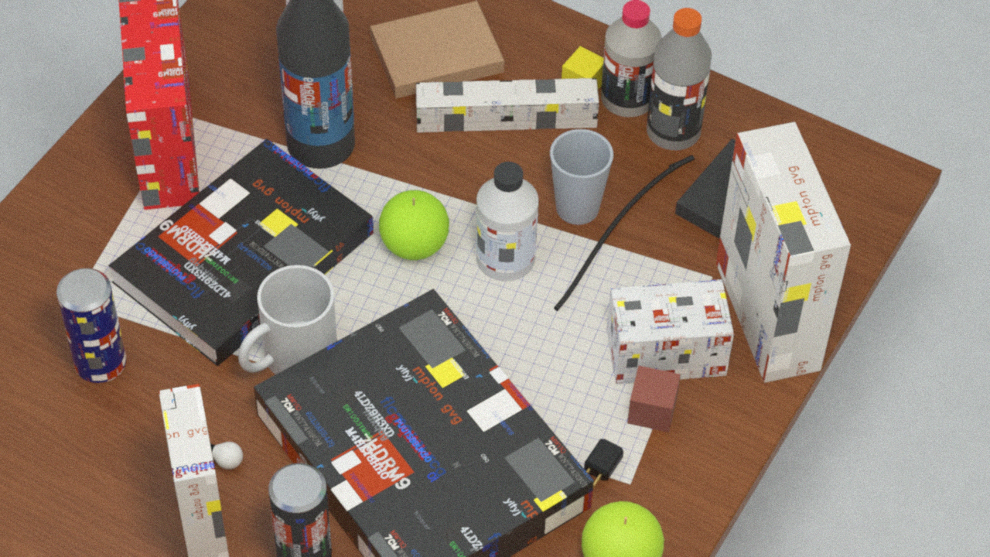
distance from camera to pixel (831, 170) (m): 2.45
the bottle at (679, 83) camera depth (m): 2.38
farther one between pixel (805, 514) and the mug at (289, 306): pixel (805, 514)
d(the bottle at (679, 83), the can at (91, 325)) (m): 0.67
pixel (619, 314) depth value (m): 2.24
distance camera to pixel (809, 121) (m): 2.50
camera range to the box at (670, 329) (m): 2.23
